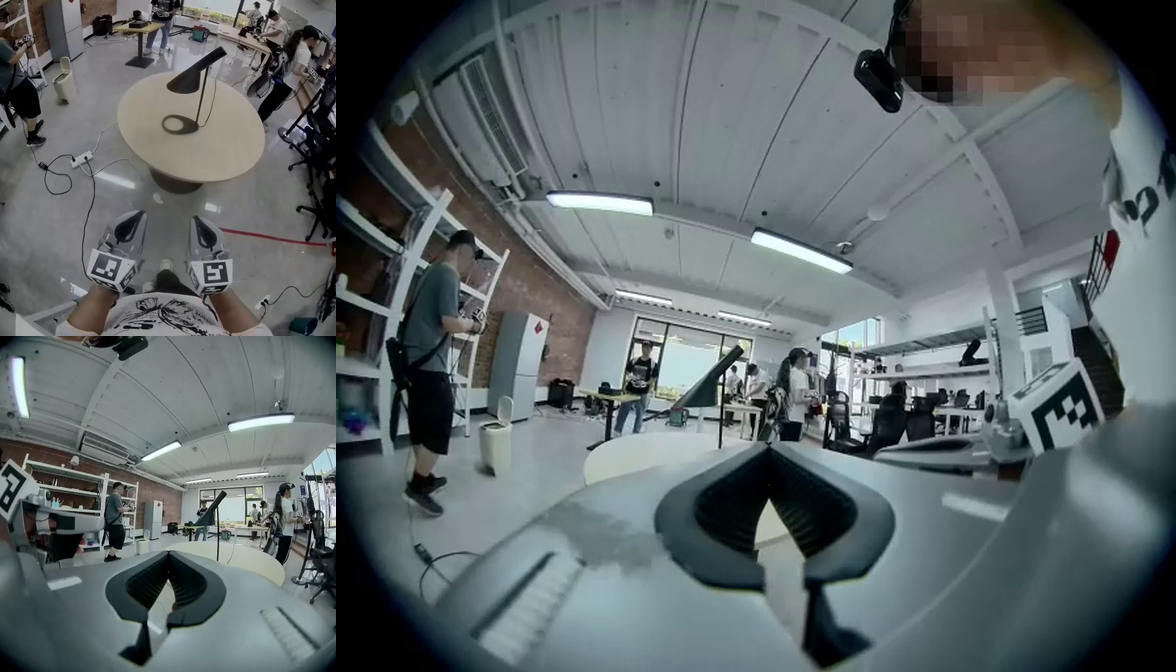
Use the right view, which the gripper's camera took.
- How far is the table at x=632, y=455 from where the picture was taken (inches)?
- Approx. 26.8 in
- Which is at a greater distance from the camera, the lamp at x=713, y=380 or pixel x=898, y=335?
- Pixel x=898, y=335
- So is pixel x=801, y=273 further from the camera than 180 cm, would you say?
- Yes
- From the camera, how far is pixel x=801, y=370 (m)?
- Approx. 1.927 m
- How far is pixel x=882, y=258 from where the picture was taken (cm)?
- Approx. 204.5 cm
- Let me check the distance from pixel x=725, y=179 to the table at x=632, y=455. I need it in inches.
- Approx. 79.0 in
